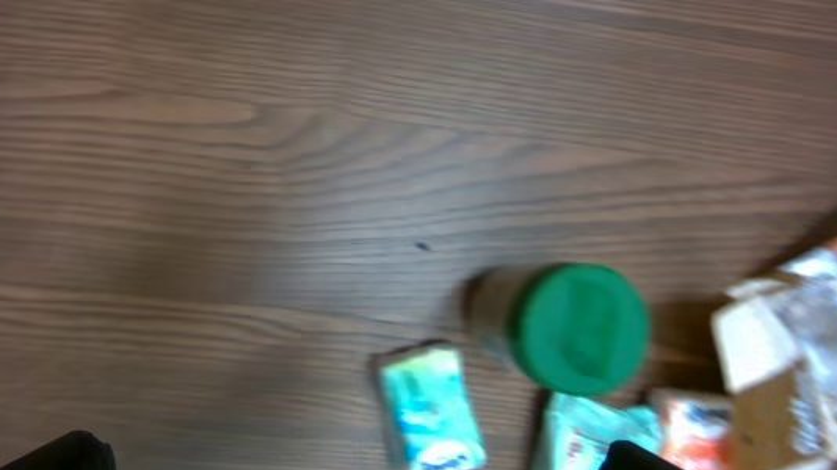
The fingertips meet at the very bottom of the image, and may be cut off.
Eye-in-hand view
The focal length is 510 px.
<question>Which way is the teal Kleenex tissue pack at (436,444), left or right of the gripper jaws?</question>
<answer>Right</answer>
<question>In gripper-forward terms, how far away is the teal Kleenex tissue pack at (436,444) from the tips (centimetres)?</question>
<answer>15.1 centimetres</answer>
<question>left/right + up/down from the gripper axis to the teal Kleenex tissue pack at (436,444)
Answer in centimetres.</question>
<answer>Right: 4.8 centimetres, down: 13.9 centimetres</answer>
